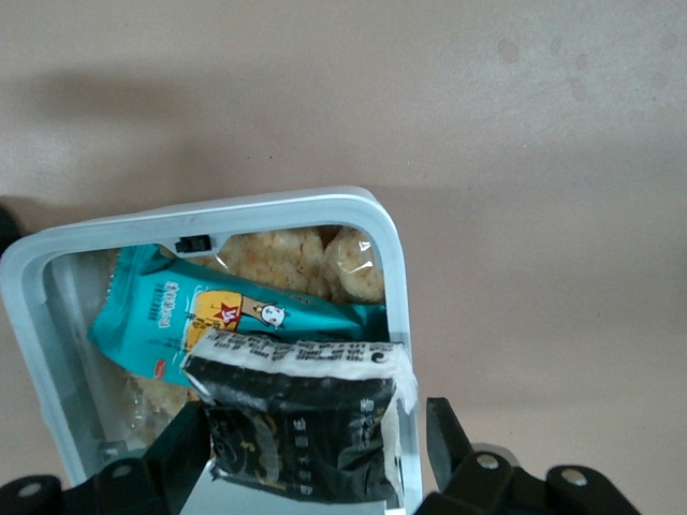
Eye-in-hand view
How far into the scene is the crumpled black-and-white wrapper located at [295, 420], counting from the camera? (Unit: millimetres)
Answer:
~131 millimetres
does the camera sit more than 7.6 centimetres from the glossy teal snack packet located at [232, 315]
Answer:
yes
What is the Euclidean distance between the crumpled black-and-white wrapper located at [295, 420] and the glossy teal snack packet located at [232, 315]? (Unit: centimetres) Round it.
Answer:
~5 centimetres
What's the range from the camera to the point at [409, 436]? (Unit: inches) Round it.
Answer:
~6 inches
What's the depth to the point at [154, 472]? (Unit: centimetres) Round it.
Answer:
~11 centimetres
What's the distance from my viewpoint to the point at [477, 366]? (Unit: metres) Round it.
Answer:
~0.29 metres
